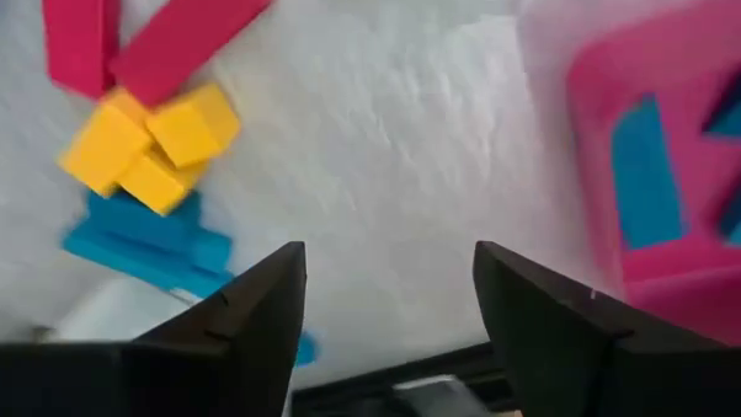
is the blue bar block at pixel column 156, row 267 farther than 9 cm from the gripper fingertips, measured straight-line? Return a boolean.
true
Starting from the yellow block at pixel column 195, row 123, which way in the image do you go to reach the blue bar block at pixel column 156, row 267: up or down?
down
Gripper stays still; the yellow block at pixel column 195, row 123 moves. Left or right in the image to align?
right
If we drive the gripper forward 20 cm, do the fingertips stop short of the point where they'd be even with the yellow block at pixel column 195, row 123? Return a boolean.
false
